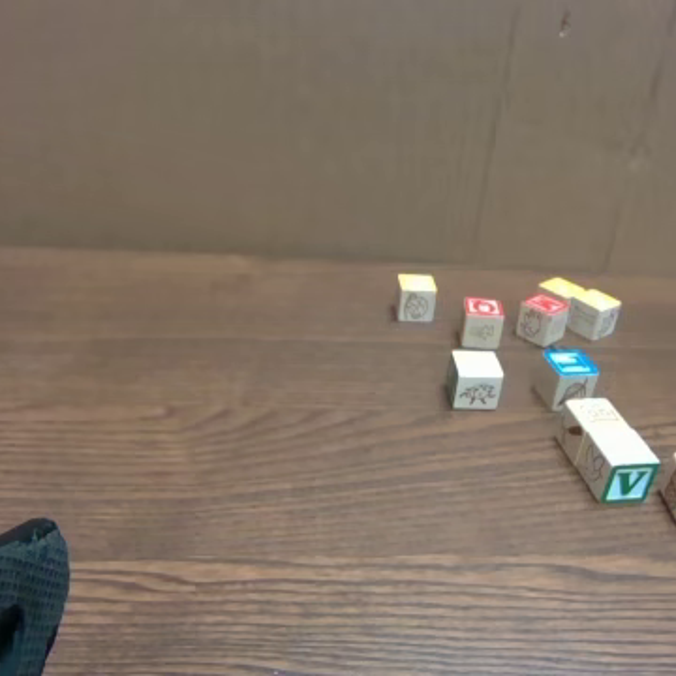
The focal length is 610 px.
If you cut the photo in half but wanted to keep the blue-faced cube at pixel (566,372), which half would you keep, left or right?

right

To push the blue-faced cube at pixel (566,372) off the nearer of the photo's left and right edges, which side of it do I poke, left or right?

left

